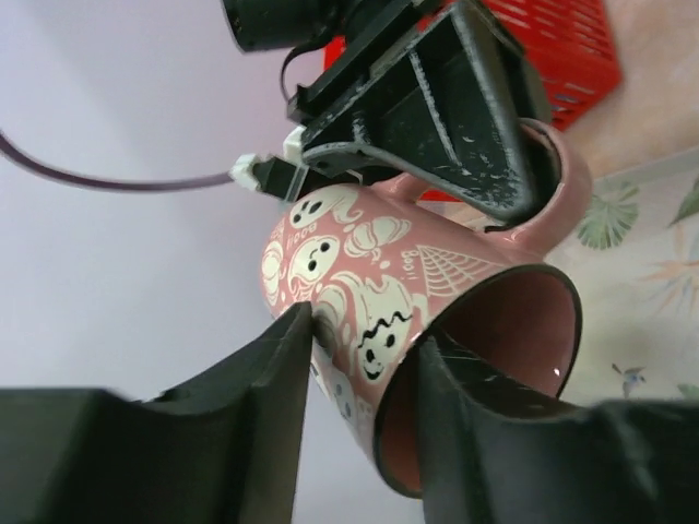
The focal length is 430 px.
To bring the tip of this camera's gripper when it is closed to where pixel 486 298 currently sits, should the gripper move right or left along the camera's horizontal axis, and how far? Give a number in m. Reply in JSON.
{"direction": "right", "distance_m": 0.050}

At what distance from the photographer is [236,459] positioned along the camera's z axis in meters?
0.06

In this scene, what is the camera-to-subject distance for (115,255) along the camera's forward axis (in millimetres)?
573

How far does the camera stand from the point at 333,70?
0.20 metres

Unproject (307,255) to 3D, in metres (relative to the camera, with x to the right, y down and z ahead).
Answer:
(-0.019, -0.003, 0.167)

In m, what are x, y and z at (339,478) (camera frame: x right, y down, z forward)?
(-0.024, 0.320, 0.627)

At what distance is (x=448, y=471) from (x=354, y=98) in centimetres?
15.5

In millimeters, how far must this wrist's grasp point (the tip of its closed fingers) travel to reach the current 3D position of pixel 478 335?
53

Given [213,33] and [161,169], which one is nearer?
[161,169]

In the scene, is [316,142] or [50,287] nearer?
[316,142]

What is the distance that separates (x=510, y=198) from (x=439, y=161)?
0.04 meters

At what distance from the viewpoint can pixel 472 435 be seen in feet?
0.20

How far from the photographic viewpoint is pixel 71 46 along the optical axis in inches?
23.06

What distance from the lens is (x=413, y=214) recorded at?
158 mm

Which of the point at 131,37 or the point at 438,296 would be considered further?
the point at 131,37

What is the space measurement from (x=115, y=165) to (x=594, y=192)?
594mm

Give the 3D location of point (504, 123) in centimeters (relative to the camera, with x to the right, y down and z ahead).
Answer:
(5.0, -4.7, 14.3)

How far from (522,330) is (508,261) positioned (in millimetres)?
45

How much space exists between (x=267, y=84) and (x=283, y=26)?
1.519 ft

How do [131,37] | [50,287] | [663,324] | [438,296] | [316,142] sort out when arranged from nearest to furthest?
[438,296]
[316,142]
[663,324]
[50,287]
[131,37]

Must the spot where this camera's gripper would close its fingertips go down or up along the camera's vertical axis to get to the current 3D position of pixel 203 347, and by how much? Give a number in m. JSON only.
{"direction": "down", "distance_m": 0.099}

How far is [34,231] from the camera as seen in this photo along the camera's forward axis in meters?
0.55

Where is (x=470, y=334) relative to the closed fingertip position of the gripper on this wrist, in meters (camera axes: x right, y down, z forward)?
(0.045, 0.010, 0.022)

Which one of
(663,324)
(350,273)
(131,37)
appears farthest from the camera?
(131,37)

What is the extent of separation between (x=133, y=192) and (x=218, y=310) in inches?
7.93

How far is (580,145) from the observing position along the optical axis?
1.444ft

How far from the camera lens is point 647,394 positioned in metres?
0.33
